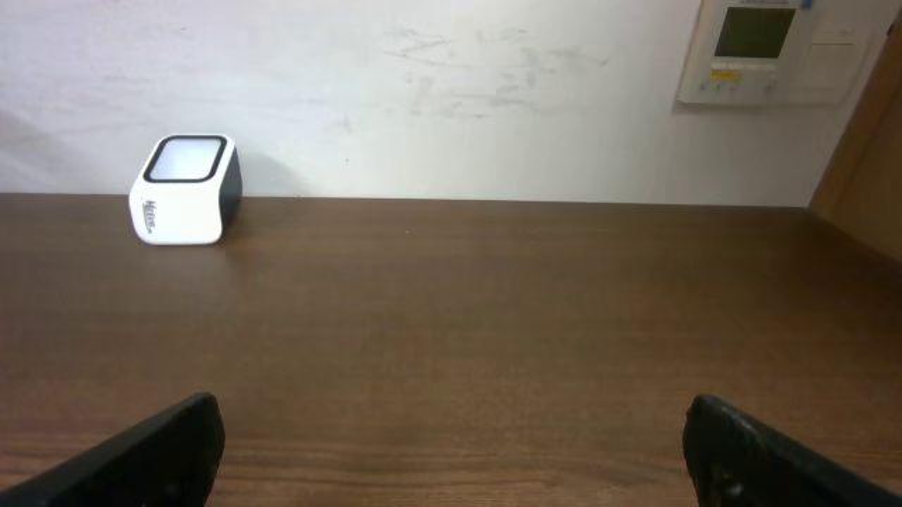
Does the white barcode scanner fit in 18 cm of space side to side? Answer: yes
